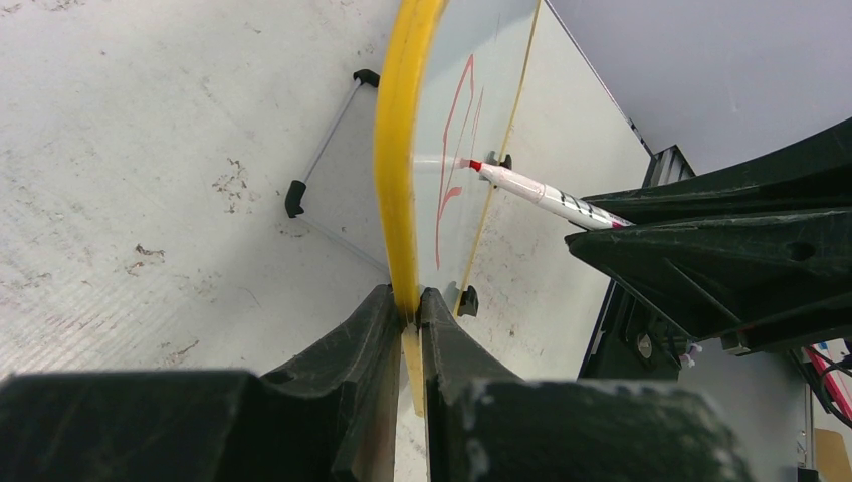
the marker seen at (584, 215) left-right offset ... 7.3 centimeters to the right
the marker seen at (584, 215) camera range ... 18.5 centimeters
